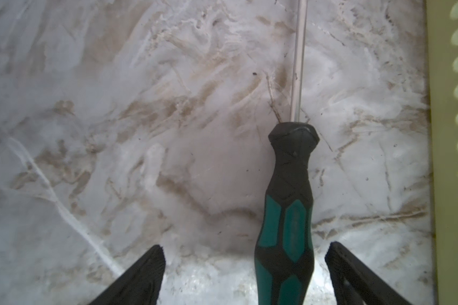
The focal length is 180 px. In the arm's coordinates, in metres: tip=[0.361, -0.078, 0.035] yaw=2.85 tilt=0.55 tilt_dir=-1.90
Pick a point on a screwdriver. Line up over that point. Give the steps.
Screwdriver: at (283, 253)
Going straight down, the gripper lands at: (245, 232)
Gap right in the picture ~ 0.019 m
Gap up in the picture ~ 0.000 m
Picture right, in the arm's axes = (cos(yaw), sin(yaw)) = (cos(2.85), sin(2.85)) = (-0.958, 0.287)
Picture up, in the arm's axes = (-sin(yaw), cos(yaw)) = (-0.287, -0.958)
Move = gap right * picture right + gap up * picture up = 0.019 * (-0.958, 0.287) + 0.000 * (-0.287, -0.958) = (-0.018, 0.005) m
Target = tip + move = (0.361, -0.078) + (-0.018, 0.005) = (0.343, -0.073) m
Length of the move = sqrt((-0.018)**2 + 0.005**2) = 0.019 m
Lined up before moving (within 0.02 m)? 0.019 < 0.02, so yes
